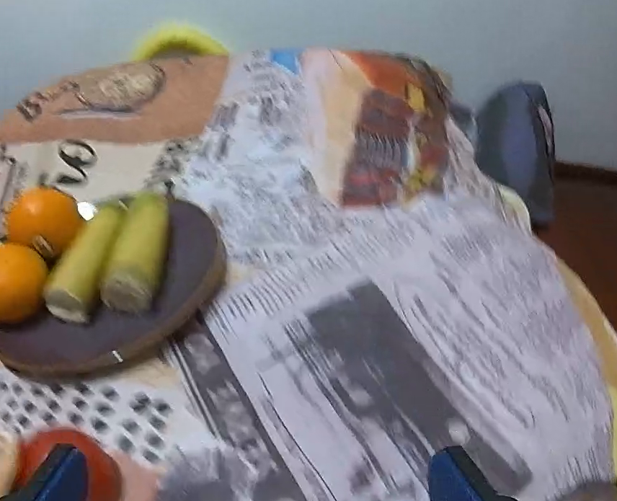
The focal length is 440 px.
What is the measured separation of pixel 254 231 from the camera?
0.36 m

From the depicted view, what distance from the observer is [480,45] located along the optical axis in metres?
1.29

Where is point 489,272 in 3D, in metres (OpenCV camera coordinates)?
(0.139, 0.012, 0.322)

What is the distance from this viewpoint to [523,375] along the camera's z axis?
0.25 m

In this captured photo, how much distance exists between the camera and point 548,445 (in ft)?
0.70

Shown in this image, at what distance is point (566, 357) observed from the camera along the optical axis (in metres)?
0.27

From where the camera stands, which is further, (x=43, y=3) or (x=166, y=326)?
(x=43, y=3)

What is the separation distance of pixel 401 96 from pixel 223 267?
0.36m

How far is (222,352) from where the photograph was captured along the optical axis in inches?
10.56

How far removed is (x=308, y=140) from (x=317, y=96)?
0.285ft

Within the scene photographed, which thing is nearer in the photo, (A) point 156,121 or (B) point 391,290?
(B) point 391,290

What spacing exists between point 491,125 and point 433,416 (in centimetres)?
129.5

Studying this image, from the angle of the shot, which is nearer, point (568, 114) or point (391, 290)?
point (391, 290)

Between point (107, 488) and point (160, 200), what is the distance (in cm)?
22.7

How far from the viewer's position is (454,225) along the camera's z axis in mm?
359

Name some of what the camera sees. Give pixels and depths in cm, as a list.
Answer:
- red tomato [104,468]: 18.3 cm
- backpack [518,144]: 124.7 cm
- newspaper-print cloth [414,288]: 30.6 cm
- dark round plate [154,324]: 26.9 cm

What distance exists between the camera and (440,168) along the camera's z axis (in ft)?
1.47

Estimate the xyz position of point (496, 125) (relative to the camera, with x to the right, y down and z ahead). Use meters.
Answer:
(0.596, -0.411, 1.289)
